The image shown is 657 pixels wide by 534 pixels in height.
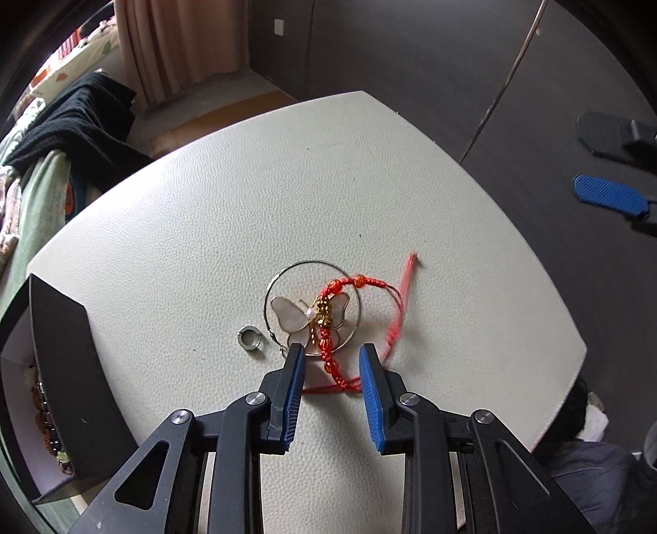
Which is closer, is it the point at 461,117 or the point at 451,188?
the point at 451,188

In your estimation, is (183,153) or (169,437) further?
(183,153)

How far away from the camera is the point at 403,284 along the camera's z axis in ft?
0.469

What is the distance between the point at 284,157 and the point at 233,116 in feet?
3.292

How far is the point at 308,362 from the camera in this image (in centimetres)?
12.3

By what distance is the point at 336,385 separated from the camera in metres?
0.119

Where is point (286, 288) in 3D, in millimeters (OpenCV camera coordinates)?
(-24, 2, 137)

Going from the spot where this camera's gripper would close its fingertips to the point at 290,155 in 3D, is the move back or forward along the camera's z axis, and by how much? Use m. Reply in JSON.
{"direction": "forward", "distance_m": 0.045}

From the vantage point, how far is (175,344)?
118mm

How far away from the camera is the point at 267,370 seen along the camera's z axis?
0.120 m

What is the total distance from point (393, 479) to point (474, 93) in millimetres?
620

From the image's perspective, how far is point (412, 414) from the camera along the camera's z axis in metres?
0.068

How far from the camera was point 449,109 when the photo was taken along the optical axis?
16.70 inches

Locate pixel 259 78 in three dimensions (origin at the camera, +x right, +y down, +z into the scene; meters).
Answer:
(-0.394, -1.154, 1.012)

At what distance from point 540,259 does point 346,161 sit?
526 millimetres

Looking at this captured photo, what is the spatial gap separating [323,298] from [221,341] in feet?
0.193

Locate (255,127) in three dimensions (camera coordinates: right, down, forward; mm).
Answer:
(-67, -142, 187)

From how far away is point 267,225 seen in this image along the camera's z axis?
150mm

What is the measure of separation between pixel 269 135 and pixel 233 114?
0.993m

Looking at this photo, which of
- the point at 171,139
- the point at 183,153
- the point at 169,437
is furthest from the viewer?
the point at 171,139

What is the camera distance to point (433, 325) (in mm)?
135

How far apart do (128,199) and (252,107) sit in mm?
1045

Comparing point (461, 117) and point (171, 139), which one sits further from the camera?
point (171, 139)

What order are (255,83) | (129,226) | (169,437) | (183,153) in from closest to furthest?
(169,437)
(129,226)
(183,153)
(255,83)

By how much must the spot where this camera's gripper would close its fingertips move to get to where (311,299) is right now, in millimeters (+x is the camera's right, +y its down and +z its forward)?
(-10, -27, 5)

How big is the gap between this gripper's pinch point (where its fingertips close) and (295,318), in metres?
0.025

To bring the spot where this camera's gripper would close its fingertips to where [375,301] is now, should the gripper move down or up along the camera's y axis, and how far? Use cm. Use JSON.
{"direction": "up", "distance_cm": 2.6}
